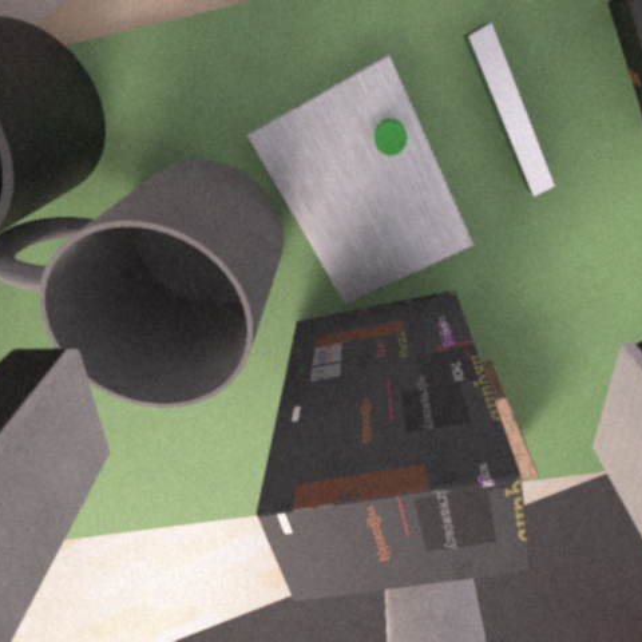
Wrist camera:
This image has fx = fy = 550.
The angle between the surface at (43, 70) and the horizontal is 90 degrees.
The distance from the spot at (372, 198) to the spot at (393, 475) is 12.9 centimetres.
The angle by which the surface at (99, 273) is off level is 90 degrees.
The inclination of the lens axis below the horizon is 61 degrees.
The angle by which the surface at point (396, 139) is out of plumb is 90 degrees.
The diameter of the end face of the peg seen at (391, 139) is 1.4 centimetres.
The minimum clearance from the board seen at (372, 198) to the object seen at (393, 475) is 0.9 centimetres.
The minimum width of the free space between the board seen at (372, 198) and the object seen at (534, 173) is 3.0 centimetres.
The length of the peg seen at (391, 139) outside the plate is 1.0 centimetres.
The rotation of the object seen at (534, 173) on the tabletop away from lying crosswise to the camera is 59 degrees.
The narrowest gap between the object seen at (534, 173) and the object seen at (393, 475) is 6.0 centimetres.
